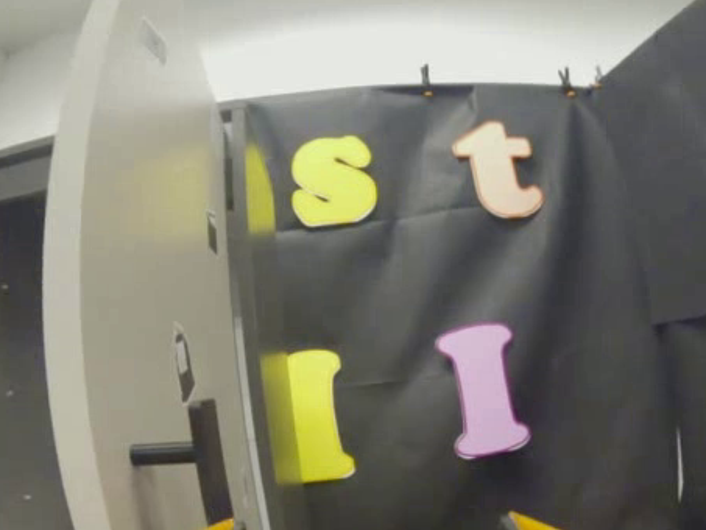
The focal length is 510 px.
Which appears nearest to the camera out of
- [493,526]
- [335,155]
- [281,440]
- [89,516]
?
[89,516]

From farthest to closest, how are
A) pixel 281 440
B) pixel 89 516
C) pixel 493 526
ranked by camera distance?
1. pixel 493 526
2. pixel 281 440
3. pixel 89 516

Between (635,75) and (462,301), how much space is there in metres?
0.655

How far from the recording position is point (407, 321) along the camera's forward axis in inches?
33.98

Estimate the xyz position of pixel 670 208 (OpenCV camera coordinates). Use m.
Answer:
(0.575, -0.139, 0.776)

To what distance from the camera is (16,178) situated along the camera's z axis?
1.673 feet

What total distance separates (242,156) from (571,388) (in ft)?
2.257

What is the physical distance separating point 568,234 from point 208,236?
28.82 inches

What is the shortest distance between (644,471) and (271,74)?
1305 mm

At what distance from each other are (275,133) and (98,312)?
0.893 m

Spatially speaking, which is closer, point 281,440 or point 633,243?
point 281,440

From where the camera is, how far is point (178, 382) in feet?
0.787

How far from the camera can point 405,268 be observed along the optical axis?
2.935 feet

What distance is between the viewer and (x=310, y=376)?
0.839 metres

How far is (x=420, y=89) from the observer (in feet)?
3.361

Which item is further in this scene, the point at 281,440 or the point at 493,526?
the point at 493,526

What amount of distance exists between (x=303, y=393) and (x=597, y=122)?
88.6 cm

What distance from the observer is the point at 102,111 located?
0.548 feet

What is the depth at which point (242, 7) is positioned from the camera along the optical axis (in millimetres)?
1322

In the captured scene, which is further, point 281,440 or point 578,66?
point 578,66

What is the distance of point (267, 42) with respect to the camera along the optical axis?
1.234 metres

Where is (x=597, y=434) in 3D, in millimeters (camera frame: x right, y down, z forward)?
(438, 328, 761)

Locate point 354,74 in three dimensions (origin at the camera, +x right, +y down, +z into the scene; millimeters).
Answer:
(2, -502, 1075)
